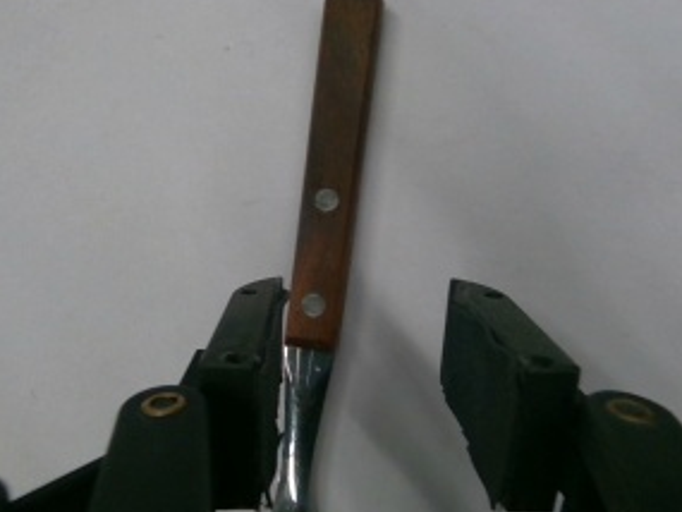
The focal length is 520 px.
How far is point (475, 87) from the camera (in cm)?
14.0
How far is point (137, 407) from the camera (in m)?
0.066
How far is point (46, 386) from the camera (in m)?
0.142
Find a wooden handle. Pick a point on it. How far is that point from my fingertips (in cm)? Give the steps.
Where the fingertips would meet: pixel (354, 310), depth ≈ 11.2 cm
Wooden handle: pixel (312, 285), depth ≈ 12.8 cm
Ahead = object depth − fingertip depth = 12.8 − 11.2 = 1.6 cm
Right of the fingertips ≈ -0.9 cm
Down from the fingertips ≈ -0.5 cm
Total distance = √(ahead² + right² + down²) = √(1.6² + (-0.9)² + (-0.5)²) = 1.9 cm
